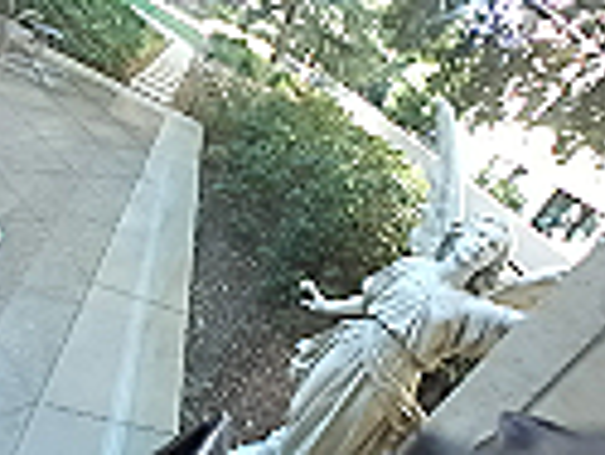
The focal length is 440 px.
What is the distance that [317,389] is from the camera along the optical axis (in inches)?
49.02

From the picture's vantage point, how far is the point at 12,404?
131.8cm

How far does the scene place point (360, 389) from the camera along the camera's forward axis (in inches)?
45.48

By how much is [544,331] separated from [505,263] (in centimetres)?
55.8

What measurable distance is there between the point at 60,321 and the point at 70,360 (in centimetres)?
15.6

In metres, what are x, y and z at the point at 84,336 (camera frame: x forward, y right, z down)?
(1.578, -0.785, 0.394)

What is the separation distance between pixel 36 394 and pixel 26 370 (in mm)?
90

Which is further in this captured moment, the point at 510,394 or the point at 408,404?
the point at 408,404

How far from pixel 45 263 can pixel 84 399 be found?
21.09 inches

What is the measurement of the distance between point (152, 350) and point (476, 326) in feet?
3.926

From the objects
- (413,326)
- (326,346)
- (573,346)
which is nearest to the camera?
(573,346)

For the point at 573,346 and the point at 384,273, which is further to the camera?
the point at 384,273

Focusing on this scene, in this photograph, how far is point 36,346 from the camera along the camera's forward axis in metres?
1.467

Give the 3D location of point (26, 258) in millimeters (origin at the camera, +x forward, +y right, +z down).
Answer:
(1597, -1007, 115)

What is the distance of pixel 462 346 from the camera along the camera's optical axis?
3.323 ft

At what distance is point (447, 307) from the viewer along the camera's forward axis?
1.028 metres

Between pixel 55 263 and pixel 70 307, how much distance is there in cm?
18.1

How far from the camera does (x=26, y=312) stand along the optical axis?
152.3 cm

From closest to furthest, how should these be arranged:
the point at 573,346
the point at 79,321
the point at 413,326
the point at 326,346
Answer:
1. the point at 573,346
2. the point at 413,326
3. the point at 326,346
4. the point at 79,321

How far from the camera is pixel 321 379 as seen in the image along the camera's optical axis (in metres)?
1.238

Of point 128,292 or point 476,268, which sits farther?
point 128,292

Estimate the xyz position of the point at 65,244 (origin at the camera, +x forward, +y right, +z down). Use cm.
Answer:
(170.7, -92.5, 6.6)

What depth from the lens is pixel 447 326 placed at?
1.015 m
